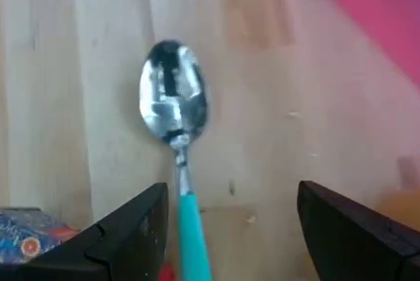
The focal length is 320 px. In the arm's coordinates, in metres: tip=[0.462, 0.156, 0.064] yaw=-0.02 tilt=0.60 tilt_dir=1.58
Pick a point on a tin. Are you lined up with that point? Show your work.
Tin: pixel (9, 237)
Going straight down, the gripper lands at: (234, 210)
Error right in the image ≈ -0.095 m
Error up in the image ≈ -0.014 m
Image right, in the arm's axes = (cos(yaw), sin(yaw)) = (cos(-0.02), sin(-0.02)) = (1.000, -0.020)
Image up, in the arm's axes = (-sin(yaw), cos(yaw)) = (0.020, 1.000)
Move = error right * image right + error up * image up = -0.095 * (1.000, -0.020) + (-0.014) * (0.020, 1.000) = (-0.095, -0.012) m
Target = tip + move = (0.462, 0.156) + (-0.095, -0.012) = (0.367, 0.144) m
Length of the move = sqrt((-0.095)^2 + (-0.012)^2) = 0.096 m
Lined up (within 0.02 m)? 0.096 >= 0.02, so no
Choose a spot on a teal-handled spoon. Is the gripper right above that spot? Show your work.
Teal-handled spoon: pixel (175, 84)
Going straight down, the gripper lands at: (234, 210)
Error right in the image ≈ -0.032 m
Error up in the image ≈ 0.064 m
Image right, in the arm's axes = (cos(yaw), sin(yaw)) = (cos(-0.02), sin(-0.02)) = (1.000, -0.020)
Image up, in the arm's axes = (-sin(yaw), cos(yaw)) = (0.020, 1.000)
Move = error right * image right + error up * image up = -0.032 * (1.000, -0.020) + 0.064 * (0.020, 1.000) = (-0.031, 0.065) m
Target = tip + move = (0.462, 0.156) + (-0.031, 0.065) = (0.431, 0.221) m
Length of the move = sqrt((-0.031)^2 + 0.065^2) = 0.072 m
Lined up (within 0.02 m)? 0.072 >= 0.02, so no
